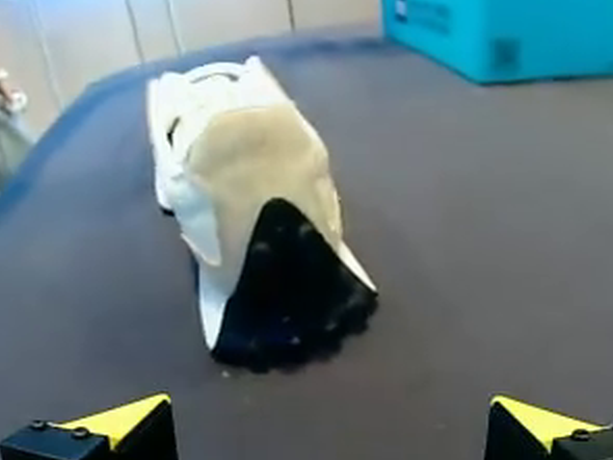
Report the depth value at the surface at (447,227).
About 0.280 meters.

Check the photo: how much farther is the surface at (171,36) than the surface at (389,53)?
The gap is 1.146 meters.

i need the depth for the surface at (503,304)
I'd estimate 0.219 meters.

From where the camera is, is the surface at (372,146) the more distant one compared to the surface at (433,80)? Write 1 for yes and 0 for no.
0

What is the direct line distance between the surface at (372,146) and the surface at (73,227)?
approx 0.285 meters

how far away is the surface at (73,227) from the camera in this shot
Maybe 0.360 meters.

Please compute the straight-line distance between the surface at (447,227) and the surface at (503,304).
About 0.076 meters apart.

